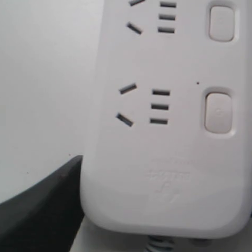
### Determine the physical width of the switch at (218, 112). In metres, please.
0.012 m

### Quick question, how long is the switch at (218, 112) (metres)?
0.018 m

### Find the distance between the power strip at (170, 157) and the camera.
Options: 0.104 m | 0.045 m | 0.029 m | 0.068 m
0.104 m

